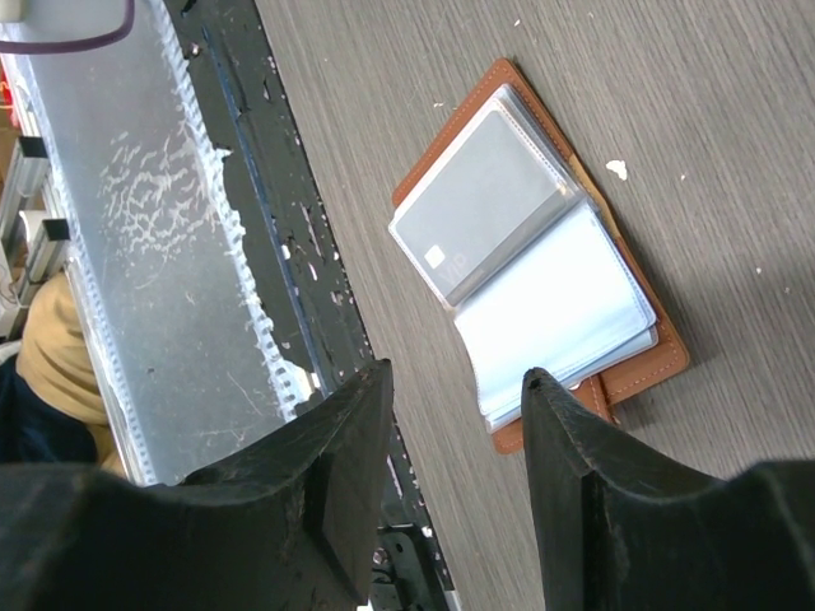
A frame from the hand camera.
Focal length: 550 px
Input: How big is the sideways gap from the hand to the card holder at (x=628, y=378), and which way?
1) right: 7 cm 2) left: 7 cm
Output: 1
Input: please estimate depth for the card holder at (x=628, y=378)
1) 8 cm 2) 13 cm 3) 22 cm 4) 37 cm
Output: 3
